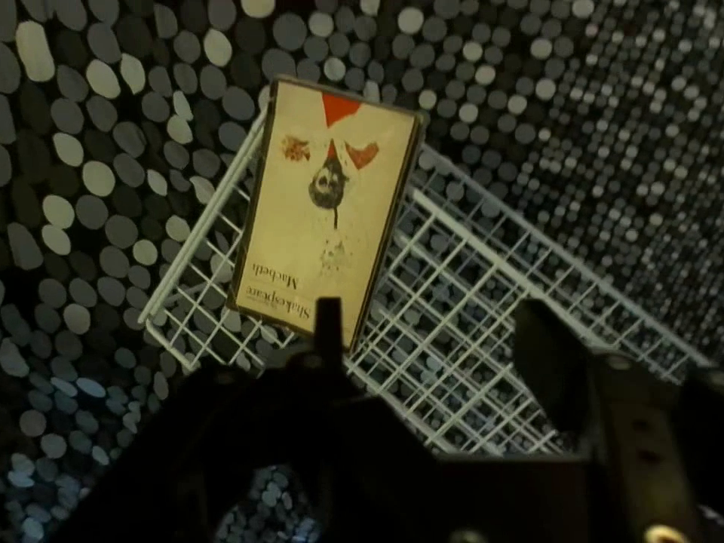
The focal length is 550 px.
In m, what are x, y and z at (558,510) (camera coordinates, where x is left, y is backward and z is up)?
(-0.030, -0.087, -0.037)

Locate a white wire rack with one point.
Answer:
(458, 301)

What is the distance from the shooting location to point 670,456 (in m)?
0.091

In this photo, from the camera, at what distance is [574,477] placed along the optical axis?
0.311 feet

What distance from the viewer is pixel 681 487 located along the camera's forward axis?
0.271 feet

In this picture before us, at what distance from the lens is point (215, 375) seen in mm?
118

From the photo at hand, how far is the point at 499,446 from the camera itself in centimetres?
41.7

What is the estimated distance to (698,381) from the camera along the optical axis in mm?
122

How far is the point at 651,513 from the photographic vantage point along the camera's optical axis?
0.075m

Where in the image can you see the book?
(330, 212)

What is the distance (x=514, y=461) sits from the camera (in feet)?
0.318
